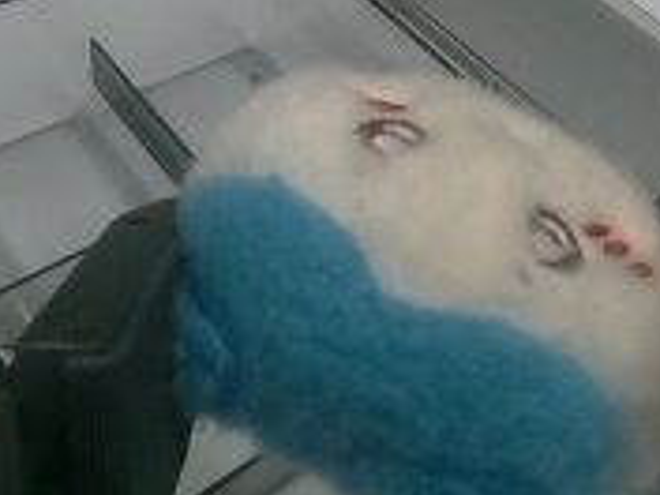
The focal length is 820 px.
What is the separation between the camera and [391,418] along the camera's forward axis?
65mm

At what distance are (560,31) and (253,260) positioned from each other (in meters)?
0.247

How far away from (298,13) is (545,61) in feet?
0.300

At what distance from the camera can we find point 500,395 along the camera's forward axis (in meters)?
0.064

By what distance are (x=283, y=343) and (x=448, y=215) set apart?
17mm

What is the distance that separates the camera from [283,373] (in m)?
0.069

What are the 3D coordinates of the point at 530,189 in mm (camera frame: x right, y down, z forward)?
(18, -5, 71)

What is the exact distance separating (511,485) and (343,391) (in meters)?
0.015

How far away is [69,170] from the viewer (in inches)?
8.68

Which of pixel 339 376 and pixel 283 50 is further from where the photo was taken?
pixel 283 50

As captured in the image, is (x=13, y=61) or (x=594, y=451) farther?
(x=13, y=61)

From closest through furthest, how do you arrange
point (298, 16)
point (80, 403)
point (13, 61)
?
point (80, 403) → point (13, 61) → point (298, 16)

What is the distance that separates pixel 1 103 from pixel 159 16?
0.159 feet

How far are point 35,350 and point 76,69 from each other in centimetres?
17.7

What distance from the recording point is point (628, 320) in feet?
0.229

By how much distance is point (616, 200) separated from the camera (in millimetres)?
75

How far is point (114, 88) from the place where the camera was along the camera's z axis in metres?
0.216

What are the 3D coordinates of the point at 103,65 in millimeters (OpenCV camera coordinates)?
(-60, -49, 216)

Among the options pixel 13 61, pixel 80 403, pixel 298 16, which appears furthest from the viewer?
pixel 298 16

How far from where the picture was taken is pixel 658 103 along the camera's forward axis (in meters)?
0.271

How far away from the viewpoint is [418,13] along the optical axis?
21.0 centimetres

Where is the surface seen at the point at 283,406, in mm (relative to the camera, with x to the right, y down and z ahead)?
(-4, 13, 70)

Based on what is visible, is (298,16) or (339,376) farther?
(298,16)
